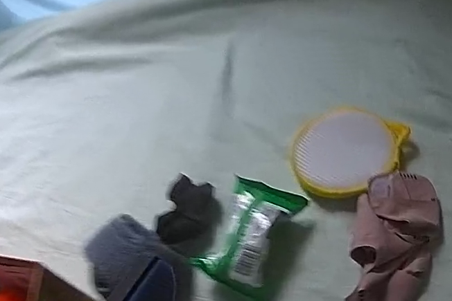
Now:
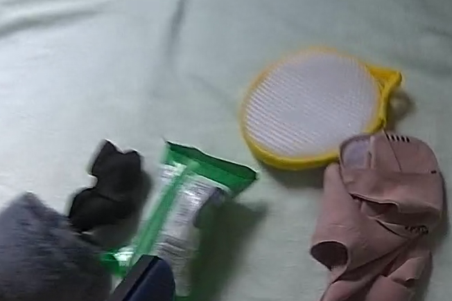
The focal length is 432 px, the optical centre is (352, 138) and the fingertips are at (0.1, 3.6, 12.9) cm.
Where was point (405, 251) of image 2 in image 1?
[414, 253]
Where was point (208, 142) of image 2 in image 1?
[267, 177]
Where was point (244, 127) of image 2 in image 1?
[295, 167]
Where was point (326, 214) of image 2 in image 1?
[359, 228]
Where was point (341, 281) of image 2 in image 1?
[371, 272]
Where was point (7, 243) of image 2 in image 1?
[115, 252]
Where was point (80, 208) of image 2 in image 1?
[167, 226]
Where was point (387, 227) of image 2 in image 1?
[401, 237]
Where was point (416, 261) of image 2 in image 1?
[421, 260]
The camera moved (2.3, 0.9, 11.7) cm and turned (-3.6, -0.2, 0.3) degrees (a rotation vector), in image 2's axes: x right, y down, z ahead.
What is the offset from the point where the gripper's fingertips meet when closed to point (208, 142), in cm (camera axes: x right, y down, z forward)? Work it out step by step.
In image 1: (267, 177)
Lens distortion: small
Without the rotation = (267, 177) rotated by (3.6, 0.2, -0.3) degrees = (269, 150)
Shift in x = 269 - 208 = 61 px
Pixels from centre = 269 - 352 = -83 px
Depth = (focal length * move right - pixels from centre * move ahead) / shift = (432 * 2.3 - (-83) * 11.7) / 61 = (993.6 - (-971.1)) / 61 = 1964.7 / 61 = 32.2 cm
Right of the camera ~ -11.2 cm
Down from the camera ~ 0.4 cm
From the fingertips = (right, down, depth) - fingertips = (-11.2, 0.4, 32.2) - (0.1, 3.6, 12.9) = (-11.3, -3.2, 19.3) cm
Is that point where the fingertips would close? no
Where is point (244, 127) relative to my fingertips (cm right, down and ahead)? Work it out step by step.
In image 1: (295, 167)
Lens distortion: small
Without the rotation = (295, 167) rotated by (3.6, 0.2, -0.3) degrees = (297, 140)
Shift in x = 297 - 244 = 53 px
Pixels from centre = 297 - 352 = -55 px
Depth = (focal length * move right - pixels from centre * move ahead) / shift = (432 * 2.3 - (-55) * 11.7) / 53 = (993.6 - (-643.5)) / 53 = 1637.1 / 53 = 30.9 cm
Right of the camera ~ -7.9 cm
Down from the camera ~ -0.8 cm
From the fingertips = (right, down, depth) - fingertips = (-7.9, -0.8, 30.9) - (0.1, 3.6, 12.9) = (-8.0, -4.4, 18.0) cm
Is that point where the fingertips would close? no
